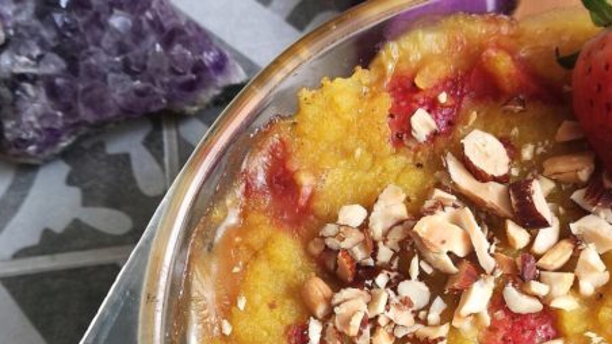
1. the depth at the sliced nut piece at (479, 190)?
Around 285mm.
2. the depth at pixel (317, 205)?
Around 293mm.
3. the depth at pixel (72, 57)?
Around 345mm.
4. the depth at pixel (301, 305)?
Around 291mm.
